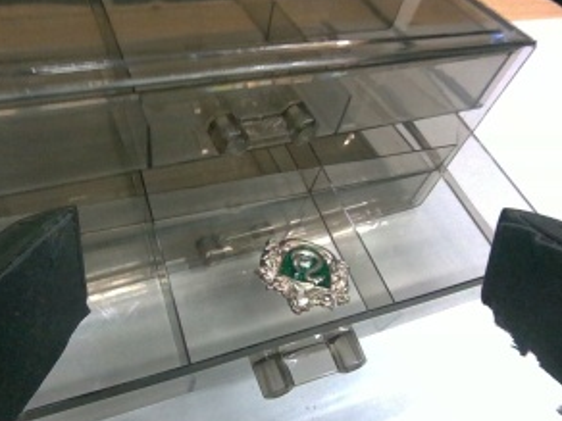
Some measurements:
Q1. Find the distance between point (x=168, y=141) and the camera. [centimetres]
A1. 12.7 cm.

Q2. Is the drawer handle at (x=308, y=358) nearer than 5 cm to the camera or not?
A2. No.

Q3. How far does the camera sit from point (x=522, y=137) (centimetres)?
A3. 31.5 cm.

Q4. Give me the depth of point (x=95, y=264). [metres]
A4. 0.181 m.

